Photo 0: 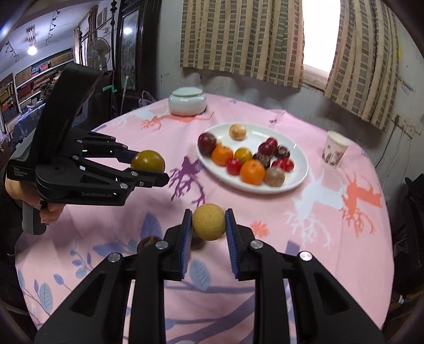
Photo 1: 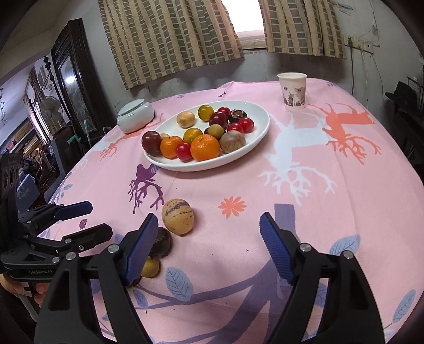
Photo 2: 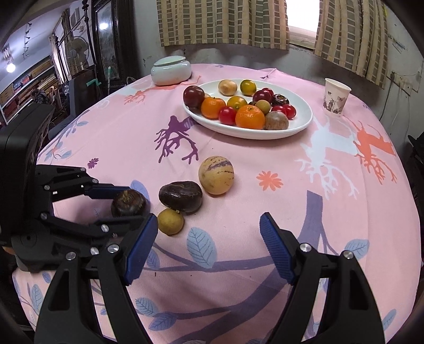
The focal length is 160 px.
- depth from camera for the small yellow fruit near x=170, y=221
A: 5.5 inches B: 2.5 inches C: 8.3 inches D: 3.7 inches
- A
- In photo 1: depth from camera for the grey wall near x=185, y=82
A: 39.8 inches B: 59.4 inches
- A
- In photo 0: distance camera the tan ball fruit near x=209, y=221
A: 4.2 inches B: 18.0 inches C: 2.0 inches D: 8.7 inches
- A
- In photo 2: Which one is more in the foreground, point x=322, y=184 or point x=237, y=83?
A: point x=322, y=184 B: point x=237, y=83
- A
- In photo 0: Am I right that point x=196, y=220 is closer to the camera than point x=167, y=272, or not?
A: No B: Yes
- A
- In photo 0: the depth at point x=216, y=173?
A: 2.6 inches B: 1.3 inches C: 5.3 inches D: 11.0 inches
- D
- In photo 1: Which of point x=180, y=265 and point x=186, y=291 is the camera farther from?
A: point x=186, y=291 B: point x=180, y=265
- B
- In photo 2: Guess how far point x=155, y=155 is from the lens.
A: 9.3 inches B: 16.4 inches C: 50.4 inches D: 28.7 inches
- A
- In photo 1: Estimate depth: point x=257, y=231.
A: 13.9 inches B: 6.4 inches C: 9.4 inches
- B
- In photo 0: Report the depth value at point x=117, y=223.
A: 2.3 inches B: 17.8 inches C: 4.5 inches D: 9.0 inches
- D
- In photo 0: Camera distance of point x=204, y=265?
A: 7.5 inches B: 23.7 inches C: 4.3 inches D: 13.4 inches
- A
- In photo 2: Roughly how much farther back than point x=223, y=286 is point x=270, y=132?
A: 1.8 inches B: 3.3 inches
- B
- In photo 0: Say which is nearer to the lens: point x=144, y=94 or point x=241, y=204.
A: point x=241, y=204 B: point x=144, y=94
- A
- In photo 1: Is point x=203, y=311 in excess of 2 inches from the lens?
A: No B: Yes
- B
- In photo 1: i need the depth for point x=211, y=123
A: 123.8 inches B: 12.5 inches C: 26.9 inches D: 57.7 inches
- B
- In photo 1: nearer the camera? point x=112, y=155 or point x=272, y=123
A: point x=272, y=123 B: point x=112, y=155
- A
